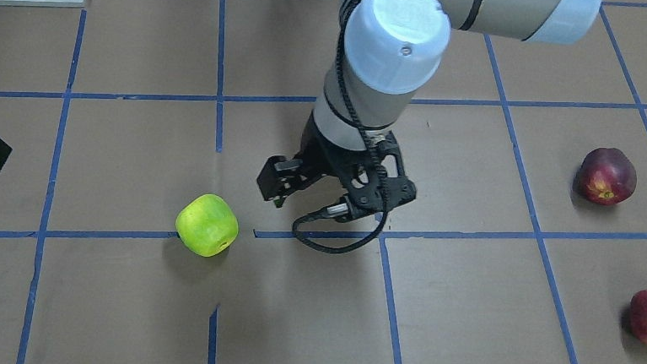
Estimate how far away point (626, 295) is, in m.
0.83
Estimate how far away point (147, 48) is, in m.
1.02
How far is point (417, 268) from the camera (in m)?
0.84
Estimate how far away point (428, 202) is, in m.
0.90
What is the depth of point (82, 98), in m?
0.96
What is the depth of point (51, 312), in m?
0.79
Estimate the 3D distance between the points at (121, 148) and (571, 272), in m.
0.69
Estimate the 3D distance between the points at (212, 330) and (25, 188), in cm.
35.1
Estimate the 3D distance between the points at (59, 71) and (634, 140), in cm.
96.2
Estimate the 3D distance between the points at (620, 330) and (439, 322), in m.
0.25
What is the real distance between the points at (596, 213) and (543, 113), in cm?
18.3
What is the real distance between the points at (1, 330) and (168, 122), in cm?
38.2
